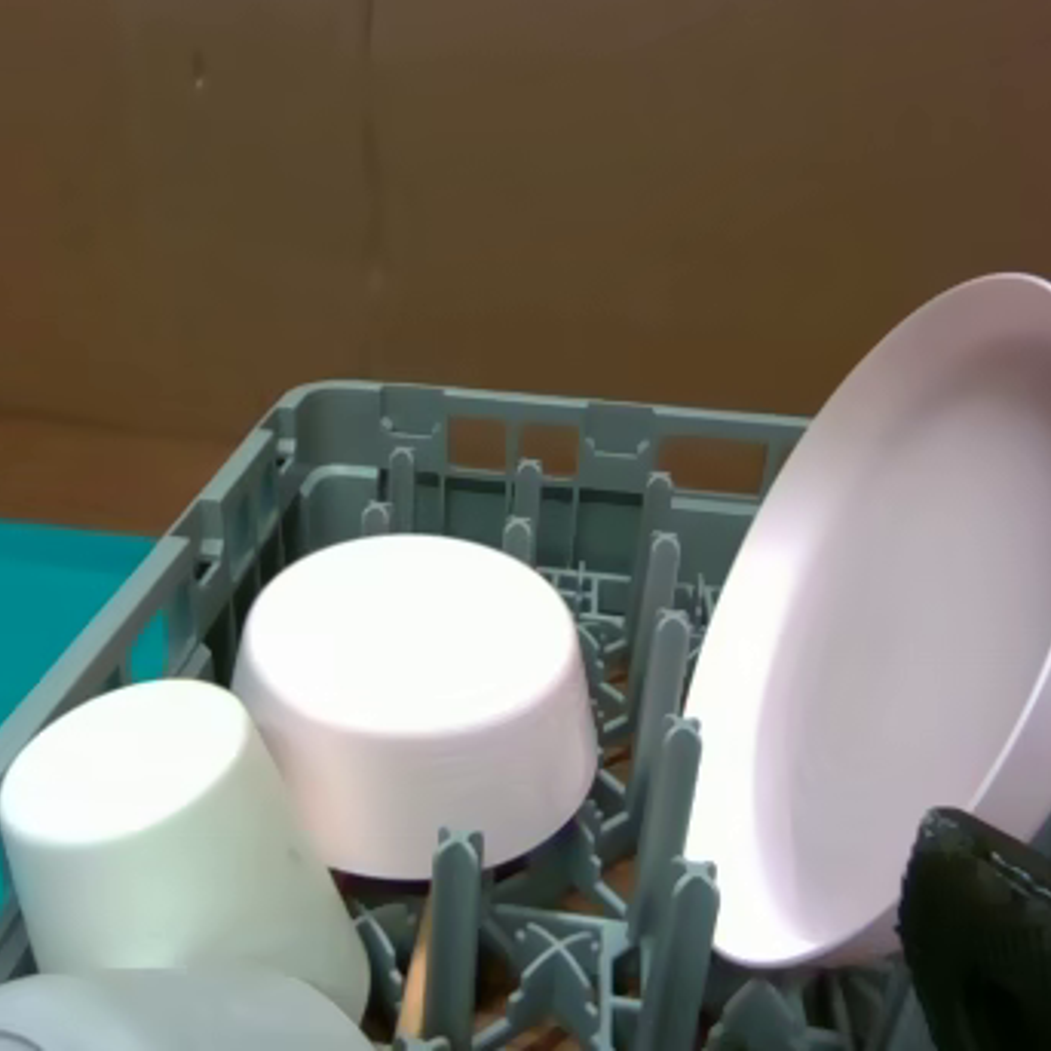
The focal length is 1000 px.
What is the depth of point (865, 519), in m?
0.312
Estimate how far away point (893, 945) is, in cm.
19.6
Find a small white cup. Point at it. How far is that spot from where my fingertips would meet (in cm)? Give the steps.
Where the fingertips would meet: pixel (420, 860), depth ~ 9.5 cm
Small white cup: pixel (170, 877), depth ~ 20.1 cm
Ahead = object depth - fingertip depth = 20.1 - 9.5 = 10.6 cm
Right of the fingertips ~ -5.1 cm
Down from the fingertips ~ 4.3 cm
Straight-line distance = sqrt(ahead**2 + right**2 + down**2) = sqrt(10.6**2 + (-5.1)**2 + 4.3**2) = 12.5 cm
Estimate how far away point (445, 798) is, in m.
0.261
